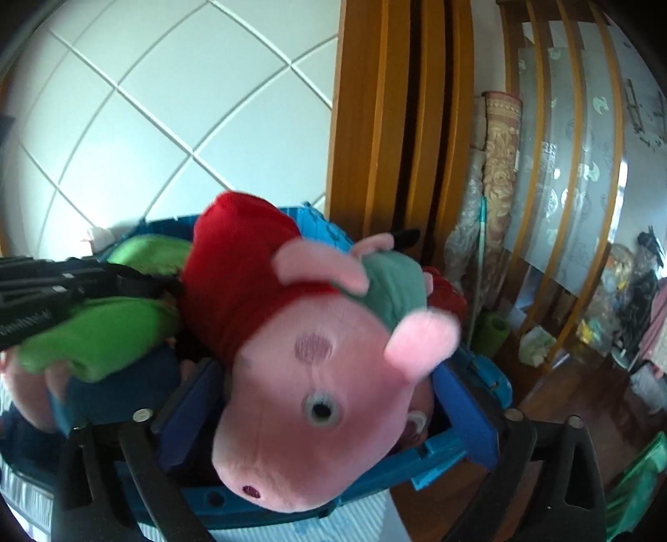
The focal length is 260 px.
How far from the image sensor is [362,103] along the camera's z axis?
23.63 inches

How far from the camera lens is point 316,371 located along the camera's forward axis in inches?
3.94

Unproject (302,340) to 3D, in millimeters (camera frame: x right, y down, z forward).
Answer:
(-11, 24, 108)

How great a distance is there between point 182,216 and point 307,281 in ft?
1.67

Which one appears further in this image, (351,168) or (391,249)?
(351,168)

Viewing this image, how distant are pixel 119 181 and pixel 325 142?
2.312ft

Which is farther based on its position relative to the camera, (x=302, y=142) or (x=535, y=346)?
(x=535, y=346)

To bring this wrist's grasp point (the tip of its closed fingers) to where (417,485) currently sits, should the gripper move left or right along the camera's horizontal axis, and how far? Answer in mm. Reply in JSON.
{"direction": "right", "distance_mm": 106}

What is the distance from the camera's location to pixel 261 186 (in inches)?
29.73

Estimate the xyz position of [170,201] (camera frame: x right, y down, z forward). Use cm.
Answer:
(-50.5, -26.4, 68.1)

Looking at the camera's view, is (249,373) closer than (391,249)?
Yes

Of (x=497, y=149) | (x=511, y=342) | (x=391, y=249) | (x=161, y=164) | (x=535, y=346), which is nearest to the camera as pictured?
(x=391, y=249)

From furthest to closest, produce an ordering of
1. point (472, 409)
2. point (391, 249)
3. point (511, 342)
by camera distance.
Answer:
point (511, 342)
point (391, 249)
point (472, 409)

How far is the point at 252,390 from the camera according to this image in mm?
100

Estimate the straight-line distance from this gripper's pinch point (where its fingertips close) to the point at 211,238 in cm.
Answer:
9.4

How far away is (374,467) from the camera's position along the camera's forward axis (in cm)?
10.7

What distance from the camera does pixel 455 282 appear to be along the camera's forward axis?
1.00 metres

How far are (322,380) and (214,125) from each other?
80.5cm

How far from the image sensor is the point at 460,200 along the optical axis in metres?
0.81

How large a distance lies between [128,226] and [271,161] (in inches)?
21.23

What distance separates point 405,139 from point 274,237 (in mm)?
734

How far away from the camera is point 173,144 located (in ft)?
1.96

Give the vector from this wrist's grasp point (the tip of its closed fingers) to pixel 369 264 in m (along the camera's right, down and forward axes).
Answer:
(0.026, -0.049, 0.041)

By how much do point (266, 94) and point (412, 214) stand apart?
606mm

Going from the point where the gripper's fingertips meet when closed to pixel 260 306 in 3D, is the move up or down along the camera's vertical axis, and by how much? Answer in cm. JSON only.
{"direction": "up", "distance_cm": 2.6}

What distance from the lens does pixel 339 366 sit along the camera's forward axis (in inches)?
3.99

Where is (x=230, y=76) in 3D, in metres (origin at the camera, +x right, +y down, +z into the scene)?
(-0.294, -0.628, 0.542)
